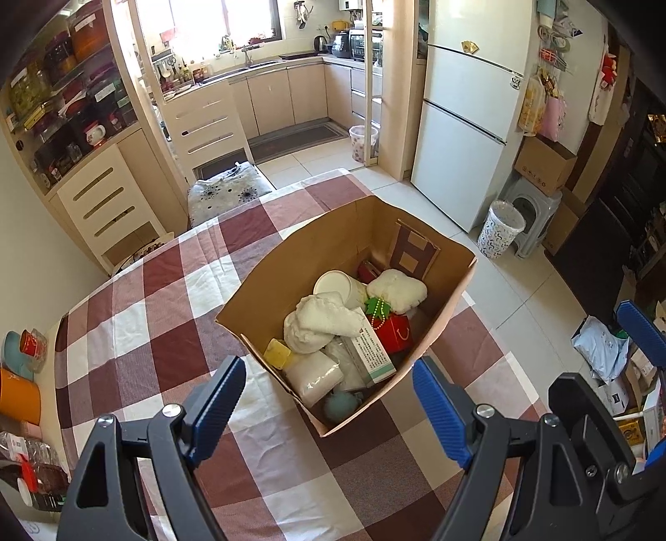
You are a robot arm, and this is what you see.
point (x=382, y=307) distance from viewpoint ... 315 millimetres
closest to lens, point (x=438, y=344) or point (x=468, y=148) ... Point (x=438, y=344)
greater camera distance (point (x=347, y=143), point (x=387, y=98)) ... Point (x=347, y=143)
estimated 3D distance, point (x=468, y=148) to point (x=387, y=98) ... 676 millimetres
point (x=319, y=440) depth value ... 299 millimetres
